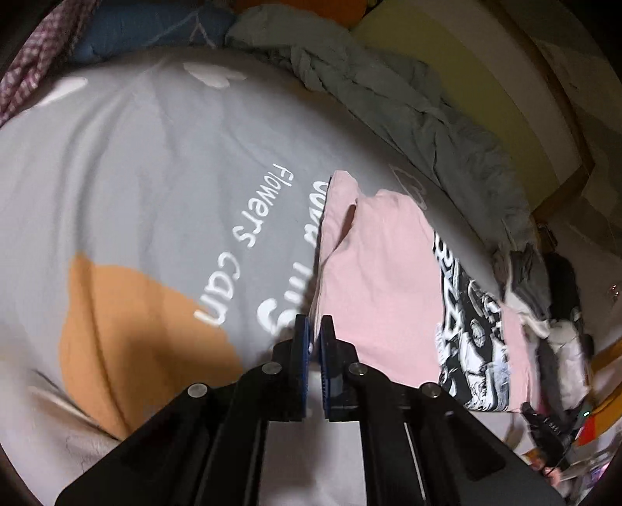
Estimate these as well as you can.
- Out of the spot at <292, 199> and the bed at <136, 175>, which is closer in?
- the bed at <136, 175>
- Which has the lower depth value, the spot at <364, 150> or the spot at <159, 178>?
- the spot at <159, 178>
- Has the spot at <299, 296> got more than 4 inches of space between it and the camera?
- yes
- Is it the case that the spot at <254, 220> lies farther from the camera than the spot at <500, 160>?
- no
- What's the distance to the spot at <364, 226> from the camera position?
- 7.5 inches
